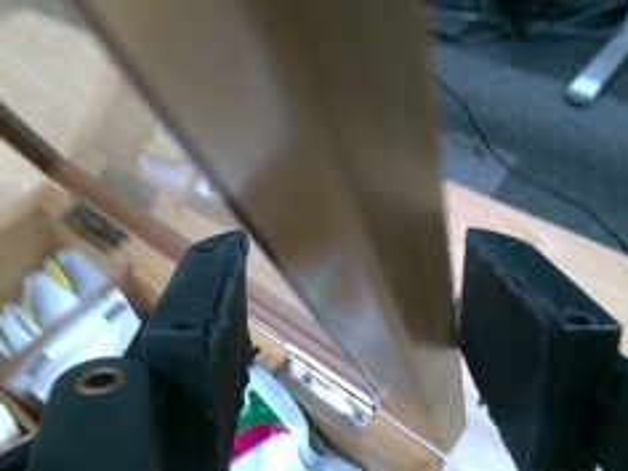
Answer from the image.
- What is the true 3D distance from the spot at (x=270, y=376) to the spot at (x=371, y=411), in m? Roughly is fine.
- Approximately 0.04 m.
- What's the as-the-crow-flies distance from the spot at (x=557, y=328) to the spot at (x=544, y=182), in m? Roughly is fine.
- Approximately 1.38 m.
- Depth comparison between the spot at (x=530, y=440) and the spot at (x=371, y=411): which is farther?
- The spot at (x=371, y=411).
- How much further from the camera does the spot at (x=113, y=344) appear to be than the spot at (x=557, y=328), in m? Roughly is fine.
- Approximately 0.17 m.
